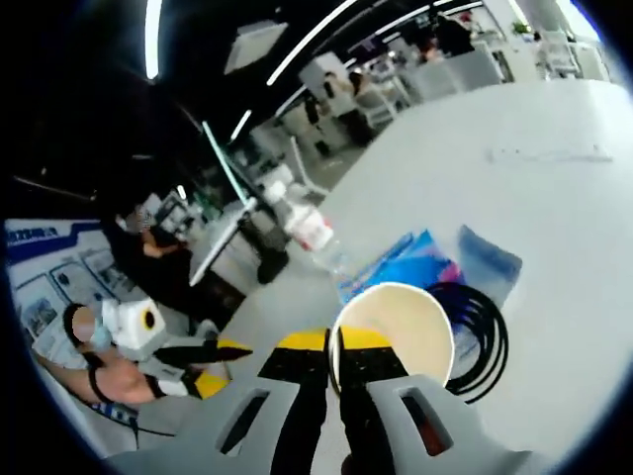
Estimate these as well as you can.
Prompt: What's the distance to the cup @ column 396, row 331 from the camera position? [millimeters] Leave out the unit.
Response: 126

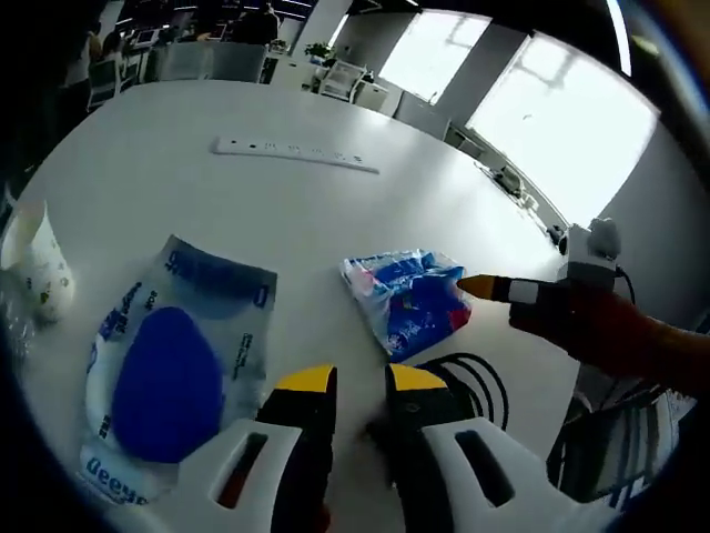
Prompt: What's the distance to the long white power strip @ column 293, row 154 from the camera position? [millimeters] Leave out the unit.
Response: 325

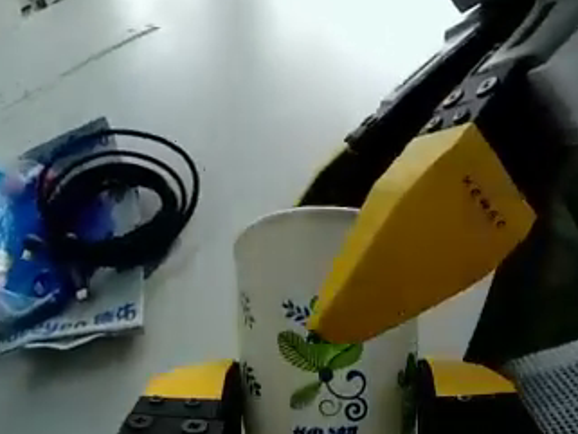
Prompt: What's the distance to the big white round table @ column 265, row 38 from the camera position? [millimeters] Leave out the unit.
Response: 484

